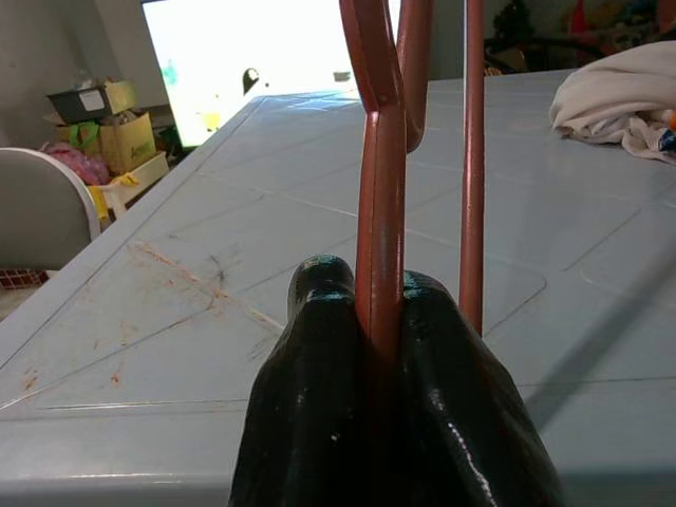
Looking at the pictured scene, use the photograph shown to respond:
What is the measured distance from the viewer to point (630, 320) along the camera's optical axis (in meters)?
0.17

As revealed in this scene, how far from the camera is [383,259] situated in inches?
2.79

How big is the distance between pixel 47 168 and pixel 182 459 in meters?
0.62

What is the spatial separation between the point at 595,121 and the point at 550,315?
281mm

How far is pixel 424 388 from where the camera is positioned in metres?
0.06

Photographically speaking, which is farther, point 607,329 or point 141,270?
point 141,270

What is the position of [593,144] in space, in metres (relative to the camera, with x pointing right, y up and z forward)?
(0.215, 0.095, 0.364)

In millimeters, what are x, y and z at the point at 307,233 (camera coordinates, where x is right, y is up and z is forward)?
(-24, 15, 300)

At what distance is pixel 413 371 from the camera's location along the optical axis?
6.3 centimetres

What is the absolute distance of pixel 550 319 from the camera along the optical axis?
0.582 ft

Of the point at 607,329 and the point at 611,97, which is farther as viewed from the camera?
the point at 611,97

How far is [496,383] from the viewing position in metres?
0.06

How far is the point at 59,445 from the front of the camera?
0.514ft

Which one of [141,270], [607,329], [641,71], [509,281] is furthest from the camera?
[641,71]

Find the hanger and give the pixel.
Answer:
[382, 211]

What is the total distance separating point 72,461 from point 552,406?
166 millimetres

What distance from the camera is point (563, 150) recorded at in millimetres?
355

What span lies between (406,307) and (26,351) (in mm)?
219
